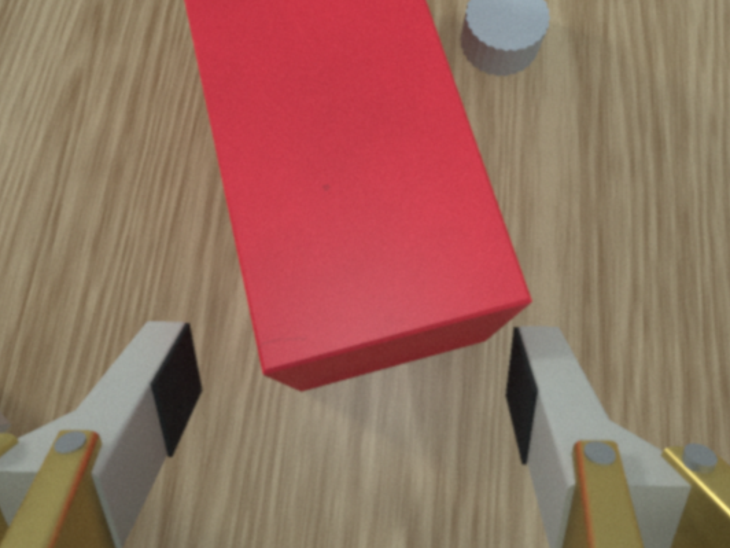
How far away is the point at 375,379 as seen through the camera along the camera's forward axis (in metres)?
0.161

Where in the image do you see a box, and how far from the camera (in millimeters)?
(342, 151), 119 millimeters

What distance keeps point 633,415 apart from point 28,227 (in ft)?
0.598

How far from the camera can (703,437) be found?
0.155 metres

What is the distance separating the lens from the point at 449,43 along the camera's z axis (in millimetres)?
188

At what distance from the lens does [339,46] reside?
4.94 inches

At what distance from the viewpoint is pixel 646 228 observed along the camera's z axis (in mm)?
170

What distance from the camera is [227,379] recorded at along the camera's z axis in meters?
0.162

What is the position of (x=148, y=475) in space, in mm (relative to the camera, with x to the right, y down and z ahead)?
(-40, 38, 111)

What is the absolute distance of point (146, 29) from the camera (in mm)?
193

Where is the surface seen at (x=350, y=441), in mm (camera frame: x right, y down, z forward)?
(-4, 45, 157)

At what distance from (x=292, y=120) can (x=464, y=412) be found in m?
0.090

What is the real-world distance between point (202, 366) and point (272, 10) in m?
0.095

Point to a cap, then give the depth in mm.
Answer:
[504, 28], 174 mm

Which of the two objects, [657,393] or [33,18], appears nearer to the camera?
[657,393]

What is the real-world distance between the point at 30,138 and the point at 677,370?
8.07 inches

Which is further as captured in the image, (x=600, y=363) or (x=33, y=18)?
(x=33, y=18)

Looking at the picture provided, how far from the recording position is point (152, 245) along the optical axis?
17.3 cm
